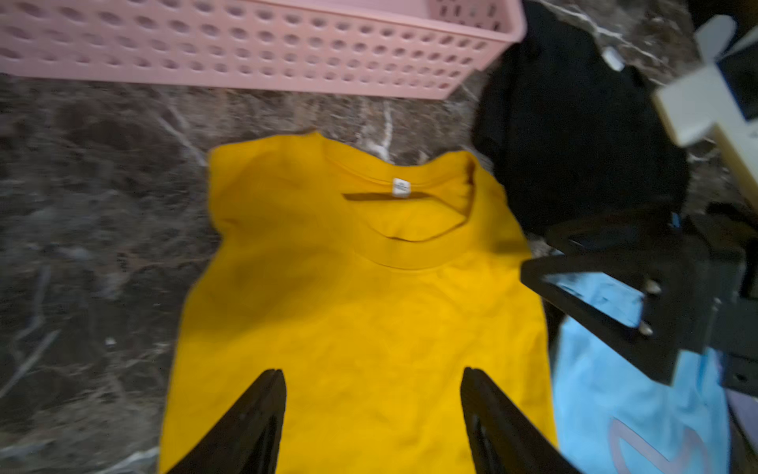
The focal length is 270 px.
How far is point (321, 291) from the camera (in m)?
0.178
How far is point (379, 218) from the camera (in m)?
0.206
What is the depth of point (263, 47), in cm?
16.6
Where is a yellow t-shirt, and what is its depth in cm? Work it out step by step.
Location: (359, 288)
Edge pixels: (185, 303), (540, 303)
Size in pixels = 540 - 185 = 355 px
Actual size ~ 26.9 cm
Distance from the camera = focal length * actual size / size in pixels = 270 * 26.9 / 355 = 20.5 cm
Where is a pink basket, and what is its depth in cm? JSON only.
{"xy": [398, 48], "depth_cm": 18.5}
